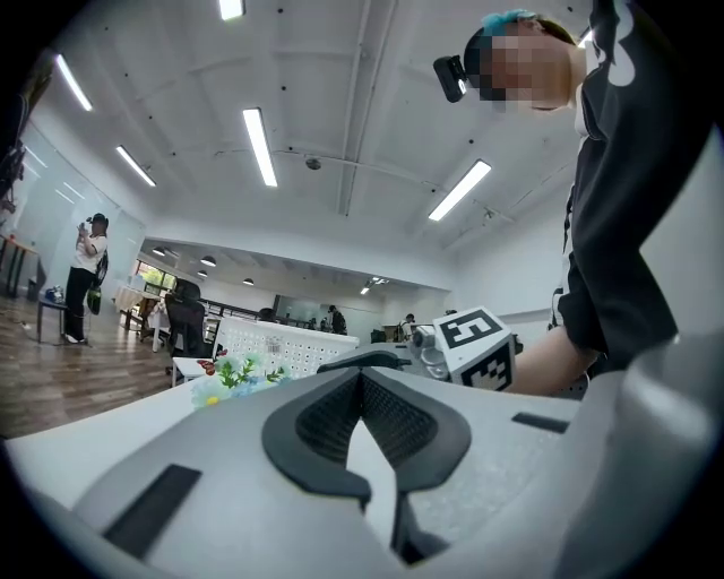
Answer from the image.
I need to know which is nearer the camera, the spot at pixel (x=408, y=218) or the basket at (x=290, y=354). Tell me briefly.
The basket at (x=290, y=354) sits closer.

Distance of the spot at pixel (x=448, y=183) from the lens? Tell me briefly.
Roughly 2.35m from the viewpoint.

Which is closer to the camera if you compare the spot at pixel (x=411, y=225) and the spot at pixel (x=381, y=313)? Tell me briefly.
It's the spot at pixel (x=411, y=225).

In this picture, how far from the camera is the spot at pixel (x=337, y=232)? Tell me briefly.
Depth: 3.49m.

In this picture, how far from the camera is the spot at pixel (x=453, y=169)? Tell me briefly.
Its depth is about 2.09m.

Estimate the distance from the camera to the spot at pixel (x=232, y=158). Tell me briefly.
Approximately 2.35m.

